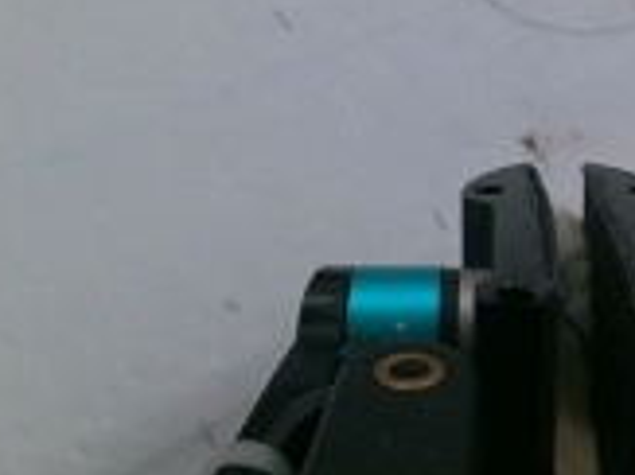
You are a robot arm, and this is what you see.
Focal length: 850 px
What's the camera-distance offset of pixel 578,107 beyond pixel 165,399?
1.4 in
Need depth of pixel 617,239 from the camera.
3.4 in
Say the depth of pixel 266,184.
6.1 in
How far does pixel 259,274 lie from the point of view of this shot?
5.7 in
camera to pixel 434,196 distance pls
6.1 in
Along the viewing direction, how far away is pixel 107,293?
5.6 in
